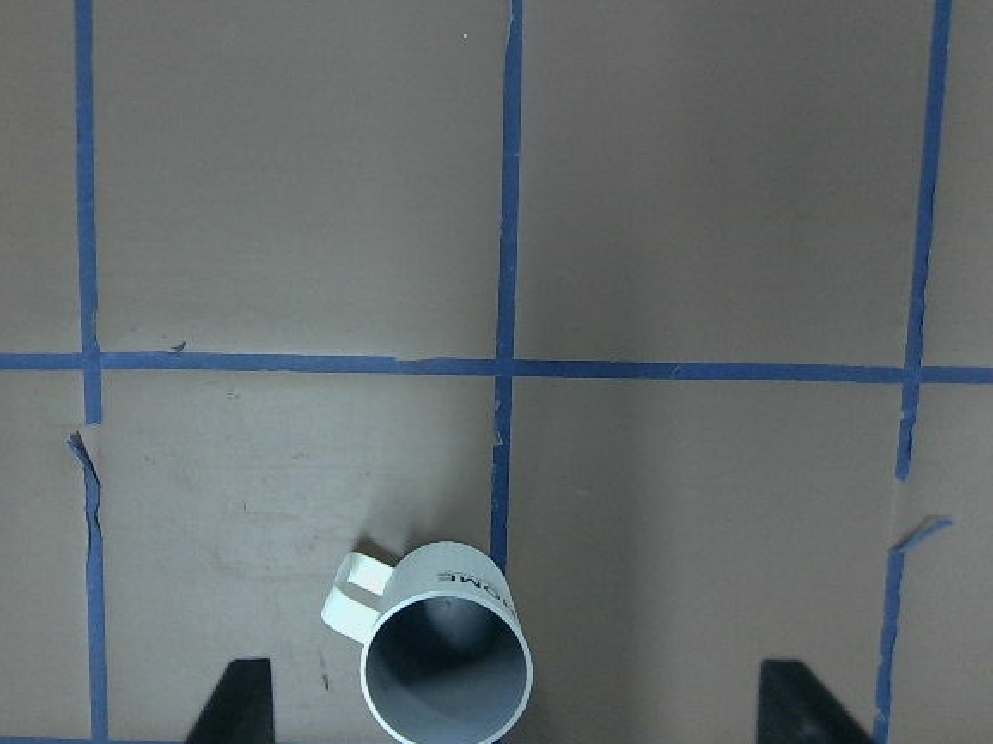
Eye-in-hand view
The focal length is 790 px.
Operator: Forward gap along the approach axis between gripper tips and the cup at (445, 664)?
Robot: Looks like 0.297 meters.
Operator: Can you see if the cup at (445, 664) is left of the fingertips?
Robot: yes
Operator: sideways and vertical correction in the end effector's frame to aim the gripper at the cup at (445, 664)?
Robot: The gripper should go 0.014 meters to the left and 0.135 meters down.
